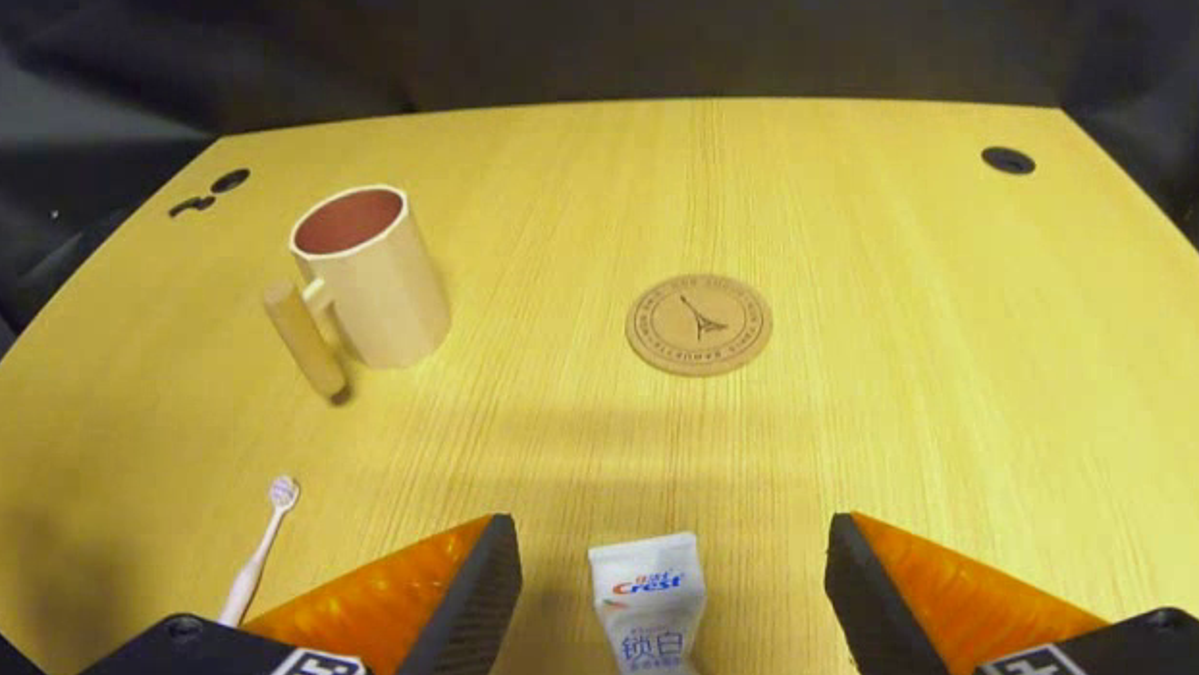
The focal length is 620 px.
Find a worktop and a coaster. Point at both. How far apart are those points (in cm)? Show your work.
Worktop: at (974, 413), depth ≈ 31.2 cm
Coaster: at (696, 326), depth ≈ 39.1 cm
Difference across the image ≈ 16.4 cm
Depth difference = 39.1 - 31.2 = 7.9 cm
Straight-line distance = sqrt(difference across the image^2 + depth difference^2) = sqrt(16.4^2 + 7.9^2) = 18.2 cm
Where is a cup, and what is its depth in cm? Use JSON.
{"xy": [369, 278], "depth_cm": 32.7}
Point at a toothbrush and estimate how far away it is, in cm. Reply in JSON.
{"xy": [263, 542], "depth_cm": 25.1}
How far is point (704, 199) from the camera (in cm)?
51.8
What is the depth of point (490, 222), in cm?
51.1
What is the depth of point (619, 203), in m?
0.521
